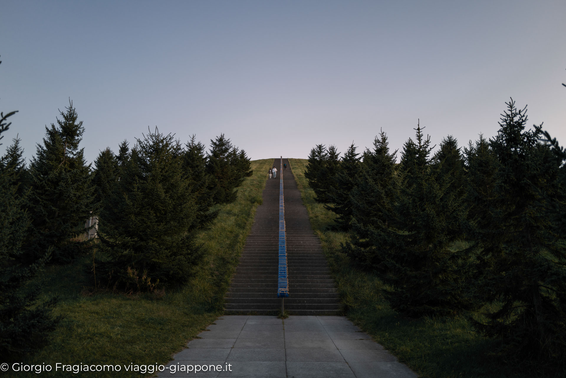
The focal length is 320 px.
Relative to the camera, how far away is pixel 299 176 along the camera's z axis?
57.5 meters

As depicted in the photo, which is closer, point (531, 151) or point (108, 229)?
point (531, 151)

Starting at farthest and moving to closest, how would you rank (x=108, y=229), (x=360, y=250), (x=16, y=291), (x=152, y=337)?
(x=360, y=250) > (x=108, y=229) > (x=152, y=337) > (x=16, y=291)

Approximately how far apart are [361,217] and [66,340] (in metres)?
13.7

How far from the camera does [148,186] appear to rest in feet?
45.7

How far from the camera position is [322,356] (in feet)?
27.0

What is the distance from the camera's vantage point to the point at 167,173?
48.6 ft

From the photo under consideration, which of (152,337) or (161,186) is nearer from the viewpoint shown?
(152,337)

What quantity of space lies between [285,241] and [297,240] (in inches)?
109

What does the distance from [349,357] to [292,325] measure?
389 cm

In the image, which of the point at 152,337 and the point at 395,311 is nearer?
the point at 152,337

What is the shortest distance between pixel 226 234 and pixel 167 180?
9.34m

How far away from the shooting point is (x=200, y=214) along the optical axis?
21.6 m

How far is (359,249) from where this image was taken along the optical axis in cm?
1683

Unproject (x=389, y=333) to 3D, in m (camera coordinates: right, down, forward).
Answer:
(3.40, 4.61, 10.17)

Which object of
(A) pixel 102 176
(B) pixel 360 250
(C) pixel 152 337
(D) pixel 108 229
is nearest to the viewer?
(C) pixel 152 337

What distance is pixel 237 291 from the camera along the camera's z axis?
15695 mm

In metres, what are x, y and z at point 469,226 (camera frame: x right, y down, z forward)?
(4.54, 0.91, 7.76)

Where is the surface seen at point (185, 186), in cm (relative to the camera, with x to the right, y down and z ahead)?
(-465, -13, 1518)

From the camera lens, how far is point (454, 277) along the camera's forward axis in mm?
10539

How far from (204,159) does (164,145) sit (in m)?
12.0

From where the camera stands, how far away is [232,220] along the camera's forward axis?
86.9 feet

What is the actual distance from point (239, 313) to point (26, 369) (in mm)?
8245
